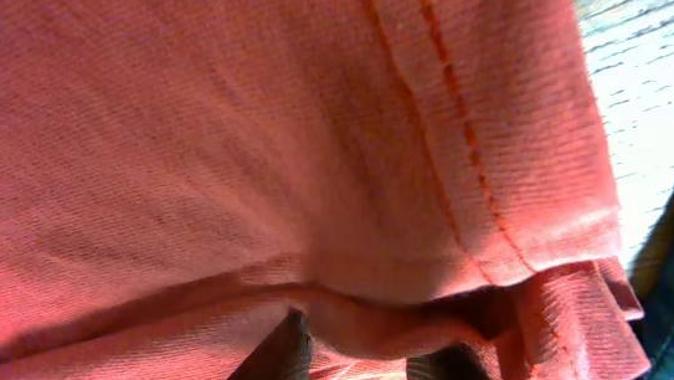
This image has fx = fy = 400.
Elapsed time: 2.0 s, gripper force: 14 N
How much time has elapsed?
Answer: 2.0 s
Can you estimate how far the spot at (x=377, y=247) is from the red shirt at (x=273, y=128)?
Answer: About 3.1 cm
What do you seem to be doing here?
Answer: Handling or folding a garment
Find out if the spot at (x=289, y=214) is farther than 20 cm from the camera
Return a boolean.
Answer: False
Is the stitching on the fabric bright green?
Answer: No, the stitching is a reddish-orange color.
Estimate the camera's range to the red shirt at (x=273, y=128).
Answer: About 7.4 cm
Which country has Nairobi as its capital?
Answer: Kenya
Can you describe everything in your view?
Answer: A piece of reddish fabric fills most of the view, with folds and a stitched hem near one edge. Dark gripper tips show at the bottom, close to a fold in the cloth. A pale, streaked surface is visible in the upper right, with something dark below it.
